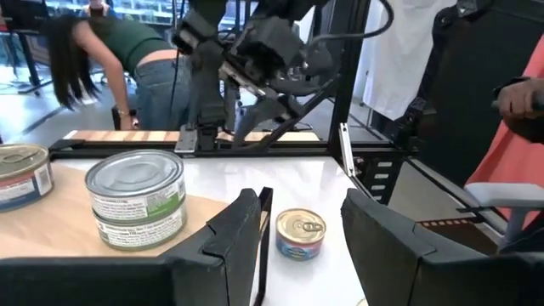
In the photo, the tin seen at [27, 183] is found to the left of the gripper.
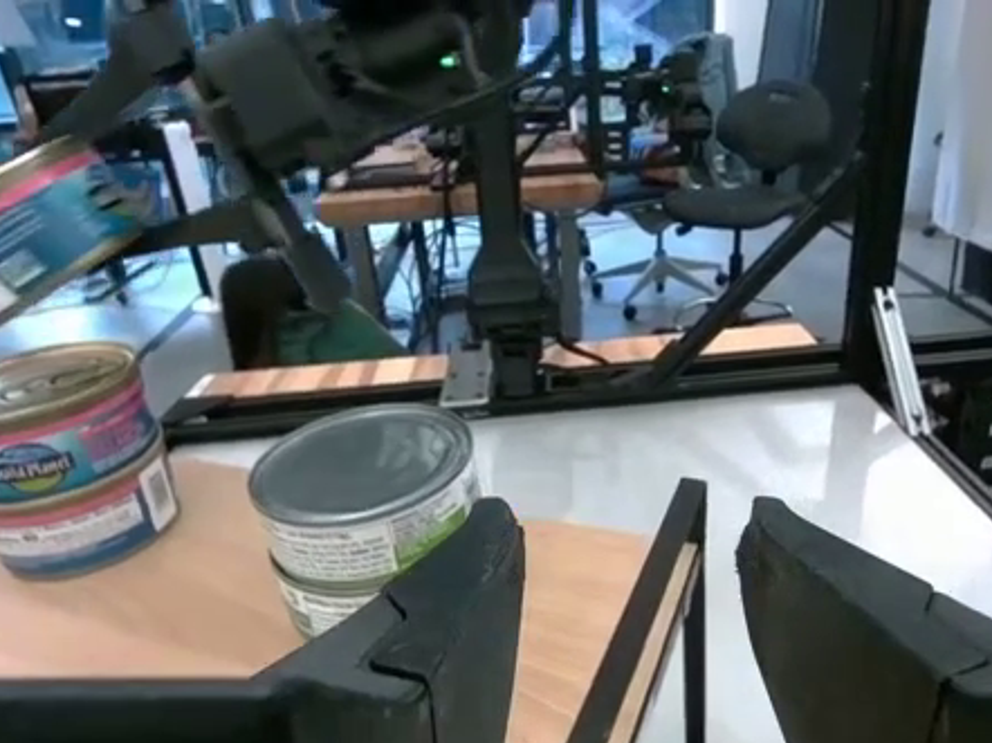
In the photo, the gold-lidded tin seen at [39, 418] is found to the left of the gripper.
